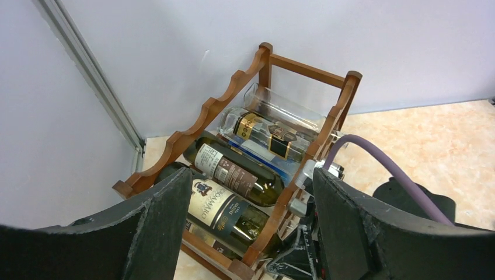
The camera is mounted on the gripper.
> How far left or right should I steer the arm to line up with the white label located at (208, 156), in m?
left by 0.080 m
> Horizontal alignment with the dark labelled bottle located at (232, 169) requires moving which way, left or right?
left
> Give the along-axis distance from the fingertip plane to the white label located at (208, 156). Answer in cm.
20.0 cm
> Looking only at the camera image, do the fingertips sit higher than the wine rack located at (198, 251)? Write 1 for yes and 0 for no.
1
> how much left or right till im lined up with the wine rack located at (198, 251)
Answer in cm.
left by 7.1 cm
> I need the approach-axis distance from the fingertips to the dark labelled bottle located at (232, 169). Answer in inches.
6.9 in
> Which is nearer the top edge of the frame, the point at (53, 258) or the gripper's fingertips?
the gripper's fingertips
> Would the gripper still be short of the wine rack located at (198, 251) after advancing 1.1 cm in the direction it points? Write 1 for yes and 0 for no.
1
